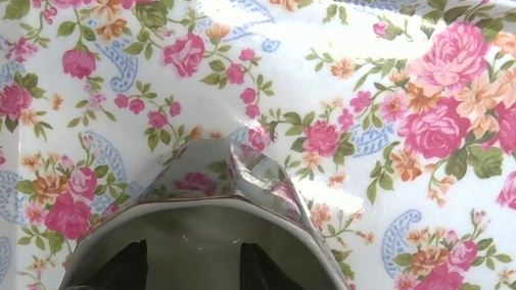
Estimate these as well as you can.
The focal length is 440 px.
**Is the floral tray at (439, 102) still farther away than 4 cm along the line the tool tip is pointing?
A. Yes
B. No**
A. Yes

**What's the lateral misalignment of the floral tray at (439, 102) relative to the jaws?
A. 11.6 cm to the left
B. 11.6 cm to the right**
B. 11.6 cm to the right

